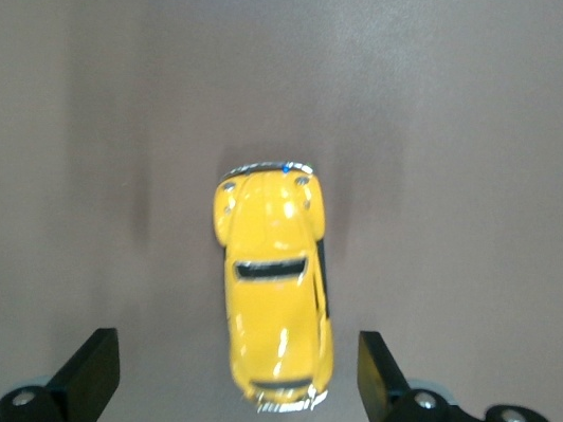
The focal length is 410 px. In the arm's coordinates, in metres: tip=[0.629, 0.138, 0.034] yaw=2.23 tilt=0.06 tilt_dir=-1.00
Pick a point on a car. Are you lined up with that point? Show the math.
Car: at (274, 290)
Spot straight below the gripper: (242, 339)
Error right in the picture ≈ 0.014 m
Error up in the picture ≈ 0.022 m
Picture right, in the arm's axes = (cos(yaw), sin(yaw)) = (cos(2.23), sin(2.23)) = (-0.612, 0.790)
Picture up, in the arm's axes = (-sin(yaw), cos(yaw)) = (-0.790, -0.612)
Move = error right * picture right + error up * picture up = 0.014 * (-0.612, 0.790) + 0.022 * (-0.790, -0.612) = (-0.026, -0.002) m
Goal = tip + move = (0.629, 0.138) + (-0.026, -0.002) = (0.603, 0.136) m
Distance to move = sqrt((-0.026)^2 + (-0.002)^2) = 0.026 m
Lined up (within 0.02 m)? 0.026 >= 0.02, so no
